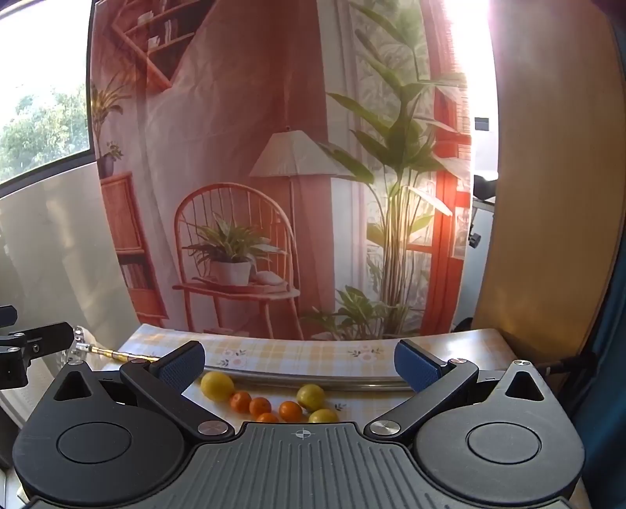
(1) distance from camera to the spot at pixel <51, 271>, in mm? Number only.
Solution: 1021
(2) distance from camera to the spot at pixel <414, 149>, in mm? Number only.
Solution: 655
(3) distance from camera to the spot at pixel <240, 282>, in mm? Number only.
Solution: 939
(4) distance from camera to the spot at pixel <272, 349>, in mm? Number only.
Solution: 623
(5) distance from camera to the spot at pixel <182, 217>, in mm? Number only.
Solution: 872
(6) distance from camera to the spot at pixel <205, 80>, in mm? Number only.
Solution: 666
